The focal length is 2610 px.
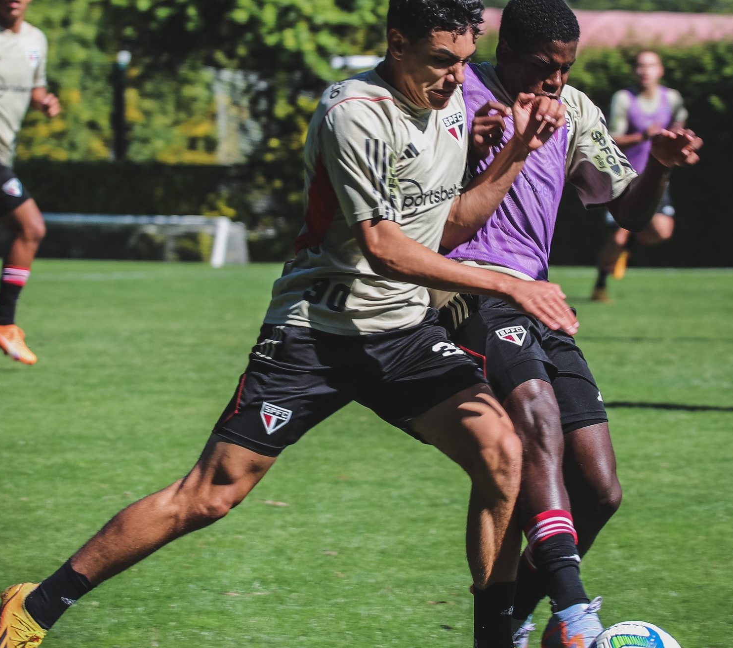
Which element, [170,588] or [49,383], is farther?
[49,383]

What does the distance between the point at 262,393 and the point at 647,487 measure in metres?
5.37

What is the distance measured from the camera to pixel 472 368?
807cm

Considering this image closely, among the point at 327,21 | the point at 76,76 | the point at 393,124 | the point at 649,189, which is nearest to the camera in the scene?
the point at 393,124

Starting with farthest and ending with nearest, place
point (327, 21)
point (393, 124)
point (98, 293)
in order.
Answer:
point (327, 21)
point (98, 293)
point (393, 124)

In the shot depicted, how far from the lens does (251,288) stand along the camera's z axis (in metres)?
30.9

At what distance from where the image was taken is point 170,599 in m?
9.48

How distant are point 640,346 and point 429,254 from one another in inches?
579

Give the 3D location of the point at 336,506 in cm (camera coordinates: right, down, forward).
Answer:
(-14, 84, 1201)

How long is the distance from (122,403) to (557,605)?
9.28m

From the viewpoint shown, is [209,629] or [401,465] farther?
[401,465]

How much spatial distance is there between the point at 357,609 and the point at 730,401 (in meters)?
8.45

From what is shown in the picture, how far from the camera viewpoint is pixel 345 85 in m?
7.80

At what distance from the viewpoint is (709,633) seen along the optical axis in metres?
8.78

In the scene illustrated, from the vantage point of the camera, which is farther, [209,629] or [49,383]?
[49,383]

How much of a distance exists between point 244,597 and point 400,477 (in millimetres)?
3742

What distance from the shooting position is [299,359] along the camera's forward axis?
7915 millimetres

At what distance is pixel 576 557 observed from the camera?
773 cm

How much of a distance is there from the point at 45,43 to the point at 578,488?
1210 cm

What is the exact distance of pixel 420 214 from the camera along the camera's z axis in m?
8.04

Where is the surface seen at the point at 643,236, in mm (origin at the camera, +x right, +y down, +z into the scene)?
(2714, -855, 25563)

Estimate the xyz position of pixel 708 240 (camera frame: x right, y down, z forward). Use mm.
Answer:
(5452, -1336, 41628)

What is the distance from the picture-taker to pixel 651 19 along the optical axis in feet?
167
